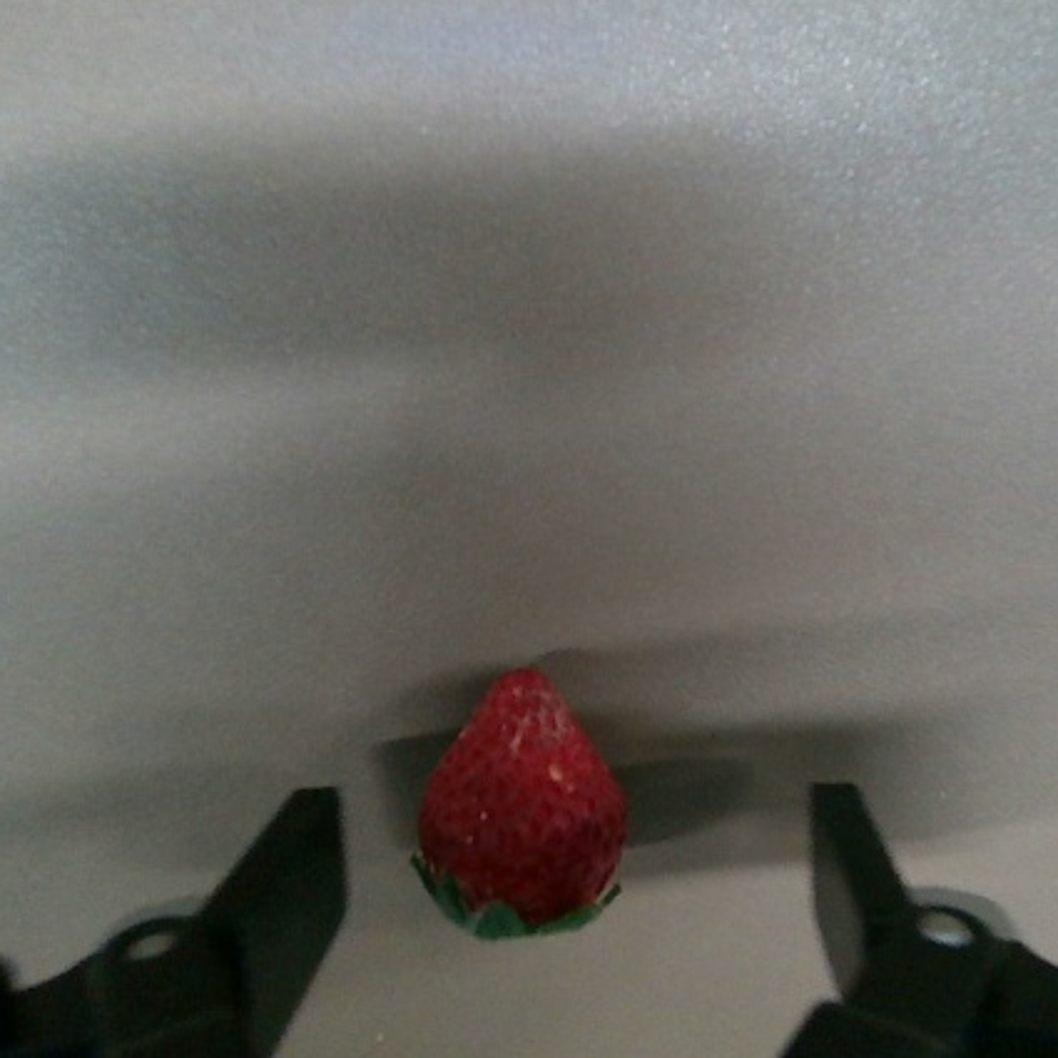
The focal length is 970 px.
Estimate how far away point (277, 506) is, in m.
0.14
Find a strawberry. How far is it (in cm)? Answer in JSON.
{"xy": [524, 802], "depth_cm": 13.6}
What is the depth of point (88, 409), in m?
0.14
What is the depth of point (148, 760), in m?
0.16
